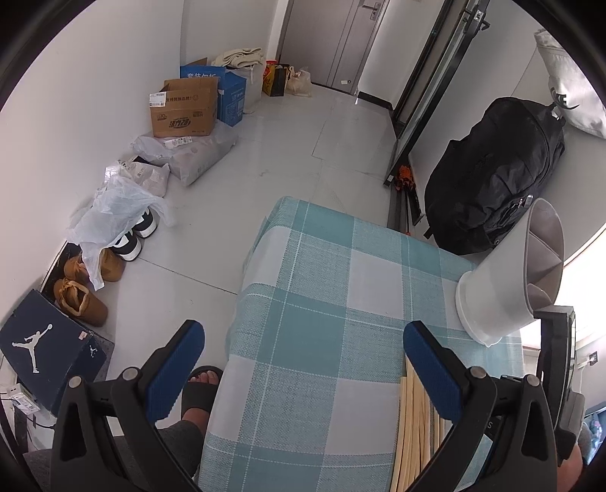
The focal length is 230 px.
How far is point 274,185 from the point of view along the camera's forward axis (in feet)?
2.970

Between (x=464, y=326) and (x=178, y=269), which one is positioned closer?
(x=464, y=326)

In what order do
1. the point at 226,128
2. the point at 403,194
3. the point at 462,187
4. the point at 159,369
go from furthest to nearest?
the point at 403,194 → the point at 226,128 → the point at 462,187 → the point at 159,369

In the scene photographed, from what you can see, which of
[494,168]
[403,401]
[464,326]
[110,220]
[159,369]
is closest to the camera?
[159,369]

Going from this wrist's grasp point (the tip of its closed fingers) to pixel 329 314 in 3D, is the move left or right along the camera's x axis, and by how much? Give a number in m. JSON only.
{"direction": "right", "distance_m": 0.026}

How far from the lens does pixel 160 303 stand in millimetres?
573

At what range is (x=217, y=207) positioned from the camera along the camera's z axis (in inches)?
30.98

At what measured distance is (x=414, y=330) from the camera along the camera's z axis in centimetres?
9.4

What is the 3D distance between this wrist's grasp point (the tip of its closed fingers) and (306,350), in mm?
81

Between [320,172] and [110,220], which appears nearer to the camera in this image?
[110,220]

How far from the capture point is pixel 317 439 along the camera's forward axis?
0.504 feet

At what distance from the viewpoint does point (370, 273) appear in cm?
25.8

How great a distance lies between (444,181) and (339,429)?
0.606 metres

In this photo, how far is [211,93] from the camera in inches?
26.97

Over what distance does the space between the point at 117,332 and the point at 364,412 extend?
674 millimetres

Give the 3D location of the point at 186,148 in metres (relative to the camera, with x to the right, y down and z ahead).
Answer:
(-0.447, -0.426, 0.748)

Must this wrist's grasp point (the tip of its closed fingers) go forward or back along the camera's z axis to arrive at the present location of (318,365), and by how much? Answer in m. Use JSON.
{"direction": "forward", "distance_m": 0.060}

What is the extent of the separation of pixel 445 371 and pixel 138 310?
0.720 m

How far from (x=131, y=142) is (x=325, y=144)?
3.195ft

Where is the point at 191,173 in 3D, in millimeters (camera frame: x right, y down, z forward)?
(-419, -319, 763)

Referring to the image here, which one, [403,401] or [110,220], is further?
[110,220]

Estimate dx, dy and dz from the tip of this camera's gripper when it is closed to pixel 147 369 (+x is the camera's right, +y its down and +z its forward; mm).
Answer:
(-55, 5, -68)

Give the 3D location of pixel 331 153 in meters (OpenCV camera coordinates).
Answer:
(0.152, -0.547, 1.127)

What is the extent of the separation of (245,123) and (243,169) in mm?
451

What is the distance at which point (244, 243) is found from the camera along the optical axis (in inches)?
29.09

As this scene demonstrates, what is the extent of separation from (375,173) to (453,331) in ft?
3.410

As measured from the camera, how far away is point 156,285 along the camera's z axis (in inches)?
23.44
